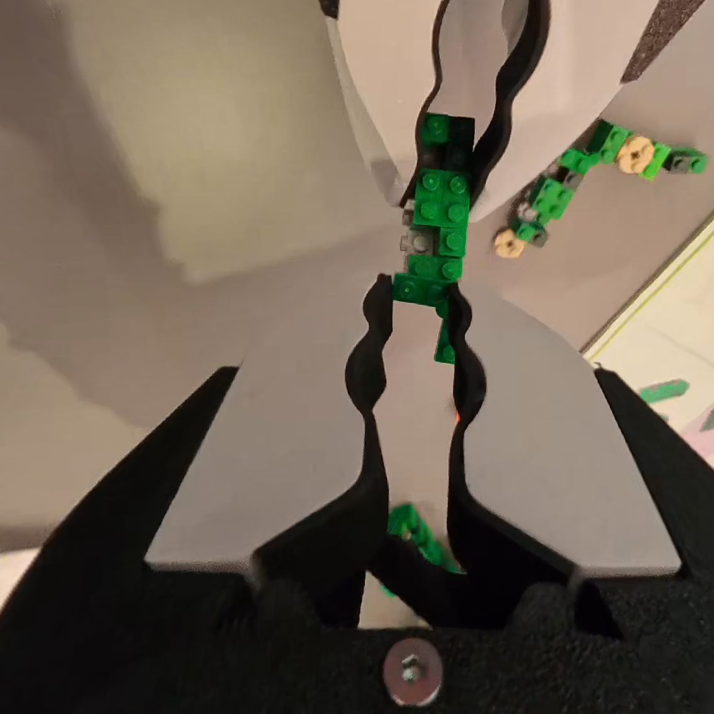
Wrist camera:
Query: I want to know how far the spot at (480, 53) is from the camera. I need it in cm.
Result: It's about 20.7 centimeters away.
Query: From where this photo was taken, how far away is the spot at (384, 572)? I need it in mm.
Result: Estimated at 89 millimeters.
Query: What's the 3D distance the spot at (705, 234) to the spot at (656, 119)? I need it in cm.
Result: Roughly 6.9 centimeters in a straight line.
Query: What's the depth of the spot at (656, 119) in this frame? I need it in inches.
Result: Looks like 8.4 inches.
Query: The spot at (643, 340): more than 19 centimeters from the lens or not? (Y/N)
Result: Y
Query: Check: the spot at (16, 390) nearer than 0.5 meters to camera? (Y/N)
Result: Y
